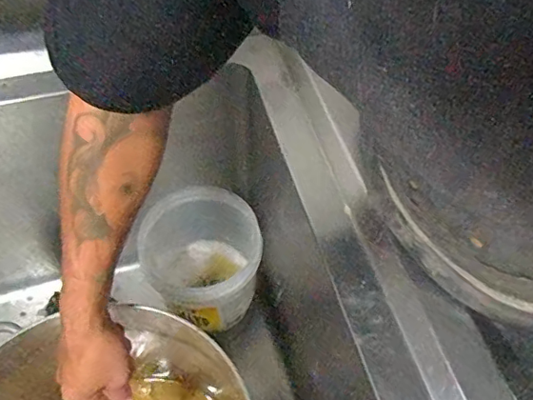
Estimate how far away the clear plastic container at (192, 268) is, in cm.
77.4
